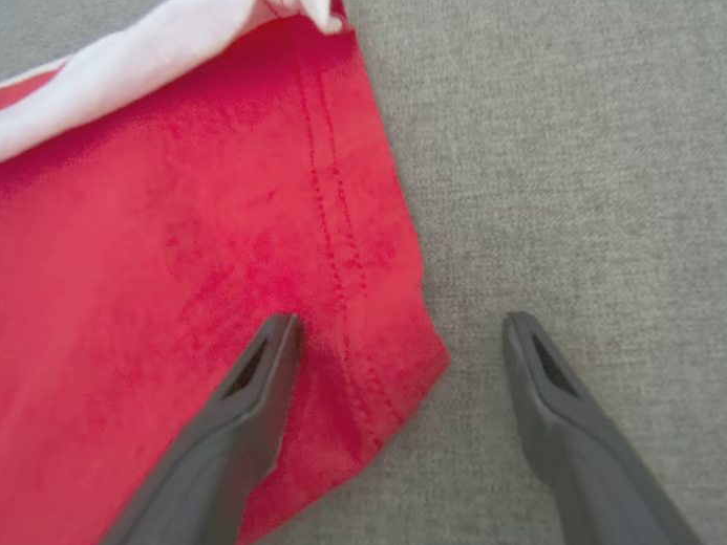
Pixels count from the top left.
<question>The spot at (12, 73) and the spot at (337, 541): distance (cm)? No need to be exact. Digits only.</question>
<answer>18</answer>
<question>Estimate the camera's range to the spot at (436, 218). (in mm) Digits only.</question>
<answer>110</answer>
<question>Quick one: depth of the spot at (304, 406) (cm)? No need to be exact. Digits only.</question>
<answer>10</answer>
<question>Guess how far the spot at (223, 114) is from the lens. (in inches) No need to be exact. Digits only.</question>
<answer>5</answer>
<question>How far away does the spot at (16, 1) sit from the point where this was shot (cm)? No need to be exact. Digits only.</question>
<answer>21</answer>
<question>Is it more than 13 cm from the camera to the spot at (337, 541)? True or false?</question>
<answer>false</answer>
